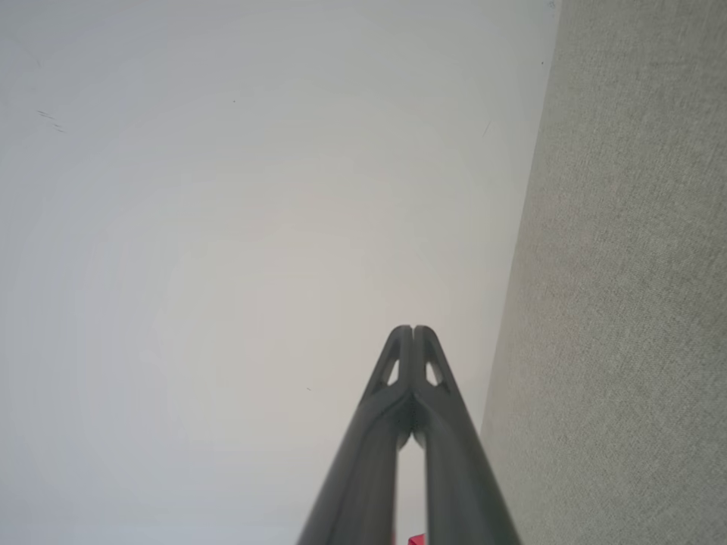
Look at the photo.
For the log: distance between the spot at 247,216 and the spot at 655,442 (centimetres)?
52.1

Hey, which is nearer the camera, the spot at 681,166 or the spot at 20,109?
spot at 681,166

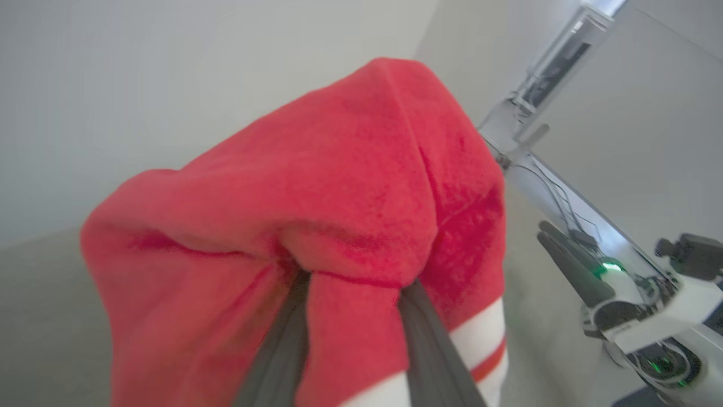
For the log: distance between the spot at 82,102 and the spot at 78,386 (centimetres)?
27.5

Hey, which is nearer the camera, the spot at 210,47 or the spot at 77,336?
spot at 77,336

